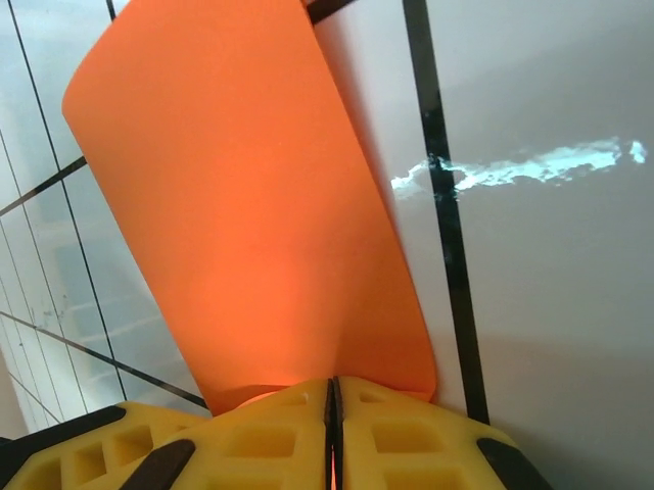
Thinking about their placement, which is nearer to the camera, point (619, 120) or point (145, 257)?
point (619, 120)

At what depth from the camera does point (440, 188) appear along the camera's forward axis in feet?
0.215

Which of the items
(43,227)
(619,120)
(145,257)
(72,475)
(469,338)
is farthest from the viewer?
(43,227)

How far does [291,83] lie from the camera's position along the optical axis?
78mm

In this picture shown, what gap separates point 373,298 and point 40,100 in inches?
7.89

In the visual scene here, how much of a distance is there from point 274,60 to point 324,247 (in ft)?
0.126

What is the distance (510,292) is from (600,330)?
0.041 ft

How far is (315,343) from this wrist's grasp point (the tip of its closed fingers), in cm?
1.3

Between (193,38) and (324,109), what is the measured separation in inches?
1.51

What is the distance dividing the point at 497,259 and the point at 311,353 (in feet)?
0.169

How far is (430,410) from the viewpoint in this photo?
2.81 inches

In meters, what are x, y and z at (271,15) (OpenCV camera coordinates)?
(-0.010, -0.044, 0.076)

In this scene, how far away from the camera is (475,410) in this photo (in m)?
0.071

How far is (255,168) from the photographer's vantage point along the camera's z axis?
0.090m

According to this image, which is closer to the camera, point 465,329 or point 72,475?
point 465,329

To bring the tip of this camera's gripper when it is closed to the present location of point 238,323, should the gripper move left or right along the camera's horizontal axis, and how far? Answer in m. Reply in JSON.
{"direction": "left", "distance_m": 0.027}

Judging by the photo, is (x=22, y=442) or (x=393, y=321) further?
(x=22, y=442)

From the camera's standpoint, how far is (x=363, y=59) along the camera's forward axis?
69 mm

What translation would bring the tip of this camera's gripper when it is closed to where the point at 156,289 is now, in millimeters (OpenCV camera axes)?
(-59, -21, 41)

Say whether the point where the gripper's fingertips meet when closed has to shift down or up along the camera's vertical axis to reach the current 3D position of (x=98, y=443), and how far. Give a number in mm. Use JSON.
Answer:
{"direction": "down", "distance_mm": 23}

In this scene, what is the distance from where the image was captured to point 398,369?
8.1cm

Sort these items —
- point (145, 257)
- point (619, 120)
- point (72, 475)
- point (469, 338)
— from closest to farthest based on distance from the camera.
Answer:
point (619, 120) → point (469, 338) → point (72, 475) → point (145, 257)

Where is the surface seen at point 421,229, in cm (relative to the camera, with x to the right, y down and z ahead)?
(1.6, -0.3, 7.0)

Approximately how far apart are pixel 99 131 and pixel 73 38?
5.5cm

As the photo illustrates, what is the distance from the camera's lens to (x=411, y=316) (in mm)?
75

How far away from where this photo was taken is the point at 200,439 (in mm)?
64

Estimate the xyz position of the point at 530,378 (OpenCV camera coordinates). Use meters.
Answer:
(0.032, 0.020, 0.063)
